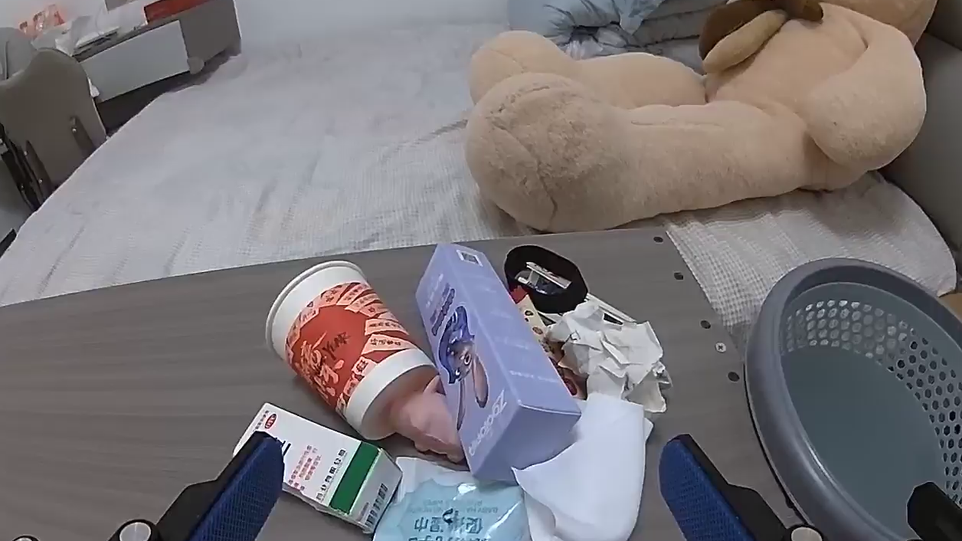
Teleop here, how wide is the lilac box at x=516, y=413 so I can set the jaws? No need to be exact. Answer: 2 inches
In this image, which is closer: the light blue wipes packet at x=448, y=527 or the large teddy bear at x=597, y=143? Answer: the light blue wipes packet
